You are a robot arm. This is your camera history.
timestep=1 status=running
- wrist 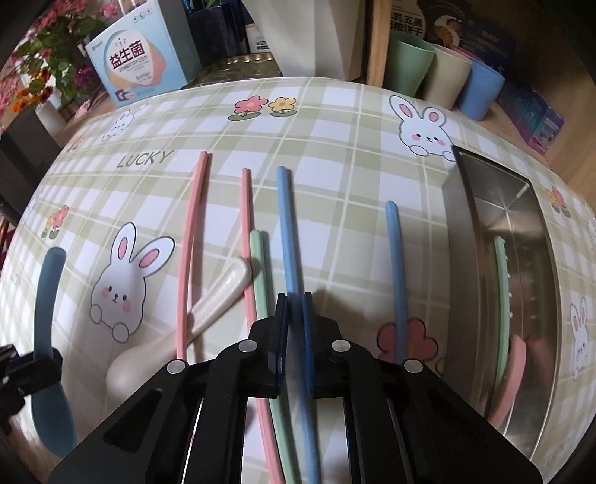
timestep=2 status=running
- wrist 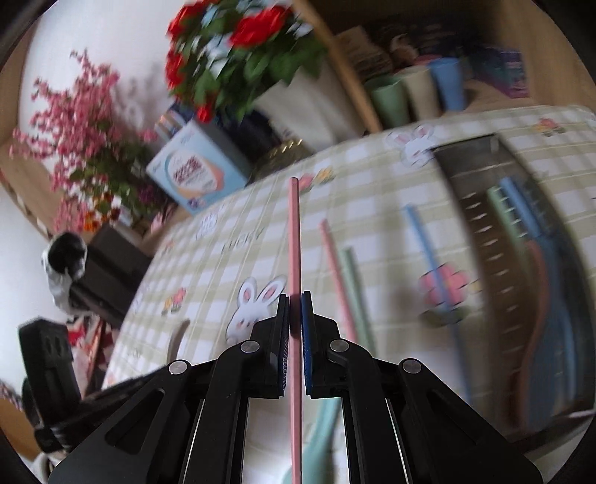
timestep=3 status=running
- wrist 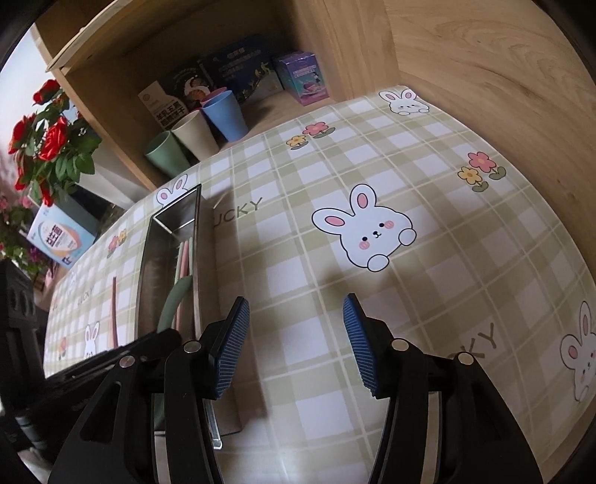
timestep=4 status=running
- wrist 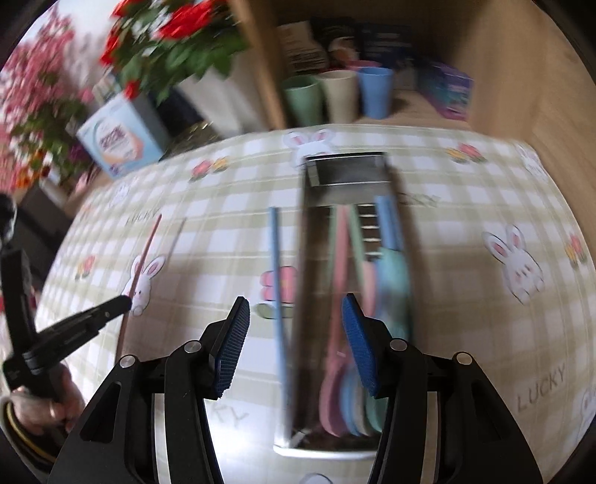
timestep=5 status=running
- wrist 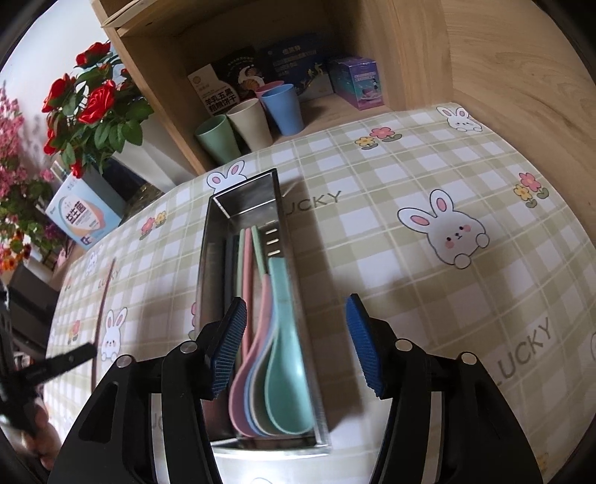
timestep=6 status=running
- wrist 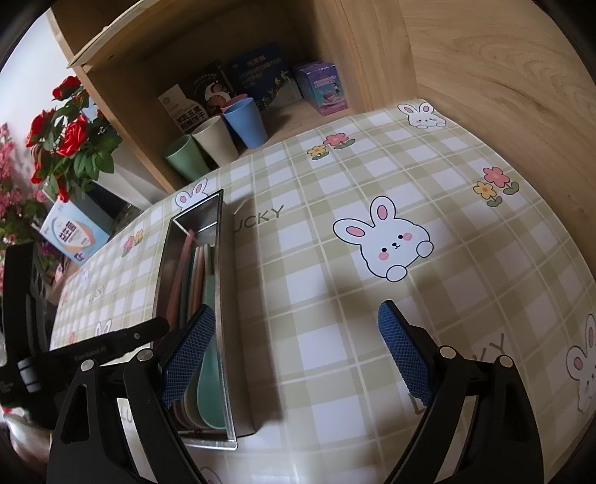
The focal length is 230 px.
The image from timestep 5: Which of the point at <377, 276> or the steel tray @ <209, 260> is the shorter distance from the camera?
the point at <377, 276>
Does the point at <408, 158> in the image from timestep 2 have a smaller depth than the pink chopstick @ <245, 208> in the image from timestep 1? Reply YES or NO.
NO
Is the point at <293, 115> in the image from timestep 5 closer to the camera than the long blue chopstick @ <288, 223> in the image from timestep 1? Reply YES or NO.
NO
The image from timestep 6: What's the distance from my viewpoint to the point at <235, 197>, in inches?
approximately 13.2 in
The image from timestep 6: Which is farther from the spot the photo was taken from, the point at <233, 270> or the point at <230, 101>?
the point at <230, 101>
